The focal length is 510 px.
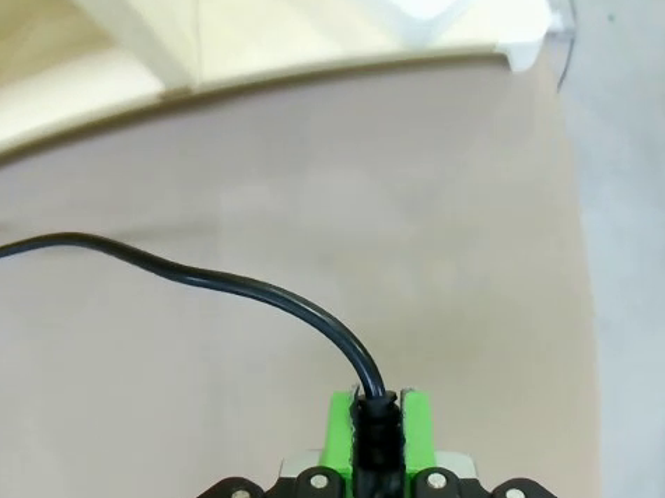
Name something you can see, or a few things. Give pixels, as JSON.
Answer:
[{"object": "cable", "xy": [230, 277]}]

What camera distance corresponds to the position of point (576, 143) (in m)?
1.248

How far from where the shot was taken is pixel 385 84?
34.9 cm

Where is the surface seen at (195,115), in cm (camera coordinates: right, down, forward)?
(-9.9, -9.7, 35.2)

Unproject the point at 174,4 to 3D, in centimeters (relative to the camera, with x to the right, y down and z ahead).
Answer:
(-8.8, -13.5, 25.0)

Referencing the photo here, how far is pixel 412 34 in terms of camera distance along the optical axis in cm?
28.2

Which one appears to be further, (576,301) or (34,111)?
(576,301)

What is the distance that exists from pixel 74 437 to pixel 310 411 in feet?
0.634

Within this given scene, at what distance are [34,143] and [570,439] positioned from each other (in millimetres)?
483

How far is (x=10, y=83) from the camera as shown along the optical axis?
28.5 cm

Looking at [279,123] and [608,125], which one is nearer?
[279,123]

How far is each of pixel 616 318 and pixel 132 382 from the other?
1.285 m

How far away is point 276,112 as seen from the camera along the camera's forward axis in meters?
0.351

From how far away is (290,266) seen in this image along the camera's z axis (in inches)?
13.75

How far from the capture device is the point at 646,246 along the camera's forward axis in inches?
48.69

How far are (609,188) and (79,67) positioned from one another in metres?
1.327

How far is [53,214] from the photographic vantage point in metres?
0.354
